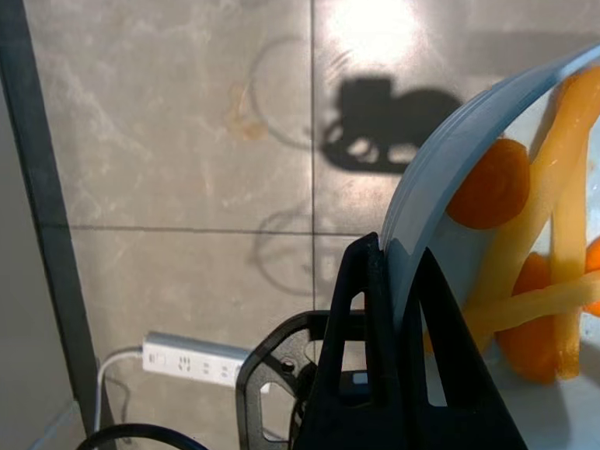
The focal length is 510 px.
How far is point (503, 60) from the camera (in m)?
0.65
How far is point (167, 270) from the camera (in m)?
0.78
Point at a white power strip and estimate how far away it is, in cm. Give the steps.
Pixel: (196, 359)
Endpoints: (190, 379), (198, 339)
Apparent size = √((198 − 190)² + (379 − 339)²) = 41 px
True size ≈ 6.5 cm
Distance = focal length × true size ÷ apparent size = 510 × 6.5 ÷ 41 = 80.9 cm
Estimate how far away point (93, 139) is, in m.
0.71
